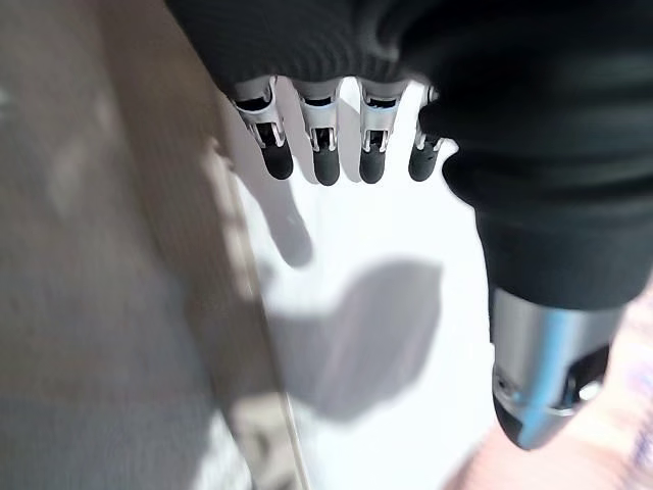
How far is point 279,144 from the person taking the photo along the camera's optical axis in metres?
0.144

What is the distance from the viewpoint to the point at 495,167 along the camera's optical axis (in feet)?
0.185

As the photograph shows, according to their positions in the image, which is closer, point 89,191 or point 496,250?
point 496,250

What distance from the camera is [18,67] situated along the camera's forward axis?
0.150m

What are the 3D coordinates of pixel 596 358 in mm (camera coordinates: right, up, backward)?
(57, -21, -69)

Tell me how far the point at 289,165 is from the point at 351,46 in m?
0.103

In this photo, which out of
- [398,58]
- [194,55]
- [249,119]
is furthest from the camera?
[194,55]

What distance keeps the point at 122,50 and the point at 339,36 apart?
0.538 feet

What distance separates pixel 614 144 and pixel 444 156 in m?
0.175

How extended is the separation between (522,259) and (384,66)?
1.90 inches

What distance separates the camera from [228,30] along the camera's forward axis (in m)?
0.065

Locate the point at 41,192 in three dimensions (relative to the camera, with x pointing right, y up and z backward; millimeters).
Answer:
(-153, 37, -166)

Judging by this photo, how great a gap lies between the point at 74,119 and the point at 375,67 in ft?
0.575

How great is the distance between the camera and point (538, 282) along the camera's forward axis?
63 millimetres

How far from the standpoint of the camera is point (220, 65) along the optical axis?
0.250 feet

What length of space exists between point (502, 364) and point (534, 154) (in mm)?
54

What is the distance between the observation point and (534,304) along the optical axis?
0.217 ft

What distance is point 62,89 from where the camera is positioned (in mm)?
159

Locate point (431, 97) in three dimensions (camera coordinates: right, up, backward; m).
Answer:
(0.019, 0.033, -0.063)

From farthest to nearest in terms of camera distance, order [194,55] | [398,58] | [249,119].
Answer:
[194,55], [249,119], [398,58]

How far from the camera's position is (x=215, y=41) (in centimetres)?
6.9

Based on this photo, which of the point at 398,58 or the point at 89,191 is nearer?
the point at 398,58

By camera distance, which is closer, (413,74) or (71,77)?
(413,74)
